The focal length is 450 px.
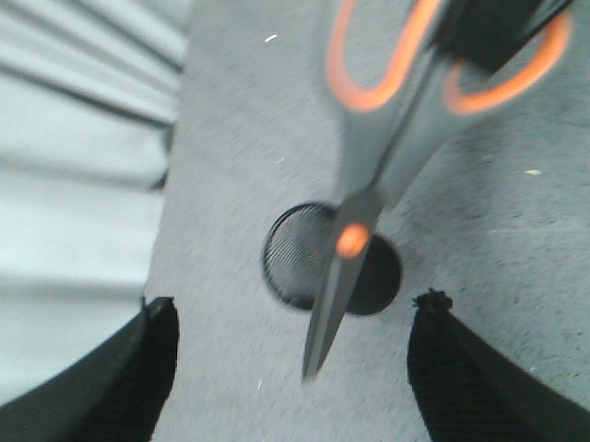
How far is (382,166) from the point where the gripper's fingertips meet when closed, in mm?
83

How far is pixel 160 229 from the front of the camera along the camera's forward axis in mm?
591

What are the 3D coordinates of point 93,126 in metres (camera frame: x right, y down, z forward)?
(-0.253, -0.095, 0.574)

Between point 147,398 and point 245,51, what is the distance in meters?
0.563

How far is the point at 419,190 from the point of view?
16.47 inches

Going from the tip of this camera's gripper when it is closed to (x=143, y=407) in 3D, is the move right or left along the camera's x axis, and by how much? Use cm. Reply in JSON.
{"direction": "left", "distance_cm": 3.0}

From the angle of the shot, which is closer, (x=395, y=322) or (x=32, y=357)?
(x=395, y=322)

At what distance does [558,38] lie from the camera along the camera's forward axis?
0.181 metres

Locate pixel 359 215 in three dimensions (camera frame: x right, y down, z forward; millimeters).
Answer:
(26, 5, 184)

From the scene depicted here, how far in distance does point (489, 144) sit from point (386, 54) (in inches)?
6.01

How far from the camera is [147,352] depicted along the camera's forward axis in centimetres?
9.1

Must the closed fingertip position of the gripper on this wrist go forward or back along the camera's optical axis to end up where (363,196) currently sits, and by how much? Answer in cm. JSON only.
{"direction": "forward", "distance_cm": 6.5}

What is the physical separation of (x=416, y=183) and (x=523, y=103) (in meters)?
0.110

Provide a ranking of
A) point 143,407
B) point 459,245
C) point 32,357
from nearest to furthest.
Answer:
point 143,407, point 459,245, point 32,357

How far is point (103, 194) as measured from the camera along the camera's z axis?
0.545 meters

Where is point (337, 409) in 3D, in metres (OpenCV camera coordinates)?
(0.037, 0.181, 0.401)

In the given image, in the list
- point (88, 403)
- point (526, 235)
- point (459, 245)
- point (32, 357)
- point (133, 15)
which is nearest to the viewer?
point (88, 403)

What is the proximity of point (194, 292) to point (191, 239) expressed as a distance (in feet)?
0.216

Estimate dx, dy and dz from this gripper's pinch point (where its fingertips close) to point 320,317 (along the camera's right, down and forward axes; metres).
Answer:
(0.012, 0.022, 0.100)

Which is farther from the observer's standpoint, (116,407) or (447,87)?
(447,87)

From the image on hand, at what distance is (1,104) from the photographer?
482mm

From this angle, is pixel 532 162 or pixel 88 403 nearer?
pixel 88 403

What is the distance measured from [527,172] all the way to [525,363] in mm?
149

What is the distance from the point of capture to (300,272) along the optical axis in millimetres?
395

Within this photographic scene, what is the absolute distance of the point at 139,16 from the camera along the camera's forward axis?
2.063ft

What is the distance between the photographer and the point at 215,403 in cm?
47.2

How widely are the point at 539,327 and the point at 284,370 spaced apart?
0.227 m
